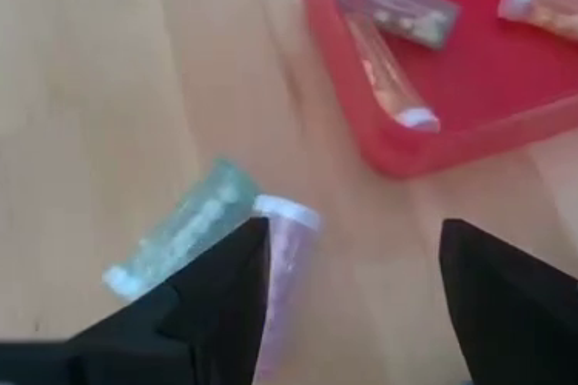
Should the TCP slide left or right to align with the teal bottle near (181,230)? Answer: Left
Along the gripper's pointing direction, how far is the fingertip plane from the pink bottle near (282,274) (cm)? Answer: 6.2 cm
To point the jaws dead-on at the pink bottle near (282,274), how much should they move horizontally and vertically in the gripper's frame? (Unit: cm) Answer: Left by 2.1 cm and down by 4.6 cm
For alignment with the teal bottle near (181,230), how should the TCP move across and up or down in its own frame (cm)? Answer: Left by 5.9 cm and down by 3.3 cm
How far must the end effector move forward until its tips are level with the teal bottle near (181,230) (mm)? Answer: 71 mm
